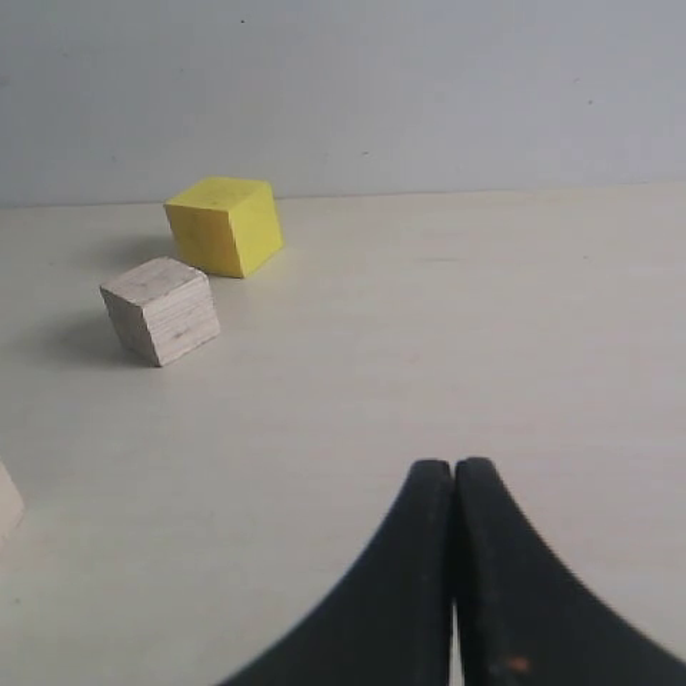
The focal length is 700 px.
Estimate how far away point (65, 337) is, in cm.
51.4
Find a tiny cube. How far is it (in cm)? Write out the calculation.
Pixel: (157, 303)
Endpoints: (118, 332), (208, 287)
Apparent size = √((208 - 118)² + (332 - 287)²) = 101 px
Real size ≈ 6.8 cm
Distance = focal length × real size / apparent size = 700 × 6.8 / 101 = 47.1 cm
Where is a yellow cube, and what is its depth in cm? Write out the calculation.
Pixel: (225, 225)
Endpoints: (175, 238), (276, 215)
Apparent size = √((276 - 175)² + (238 - 215)²) = 104 px
Real size ≈ 8.2 cm
Distance = focal length × real size / apparent size = 700 × 8.2 / 104 = 55.2 cm
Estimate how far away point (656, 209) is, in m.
0.63
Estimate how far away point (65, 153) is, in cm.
69.8
